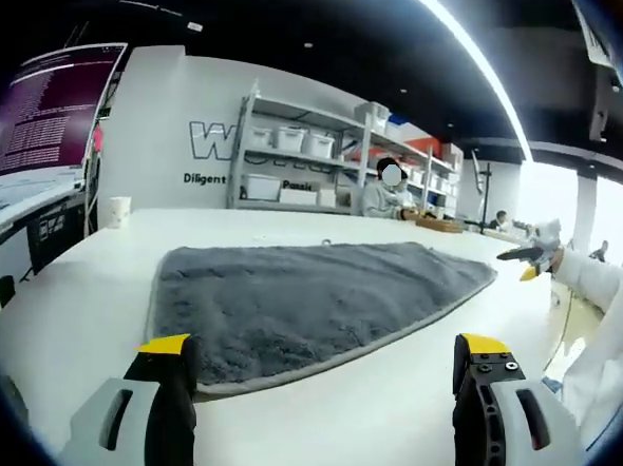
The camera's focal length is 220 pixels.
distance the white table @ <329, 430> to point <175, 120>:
291 centimetres
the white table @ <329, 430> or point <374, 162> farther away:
point <374, 162>
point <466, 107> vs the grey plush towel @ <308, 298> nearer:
the grey plush towel @ <308, 298>
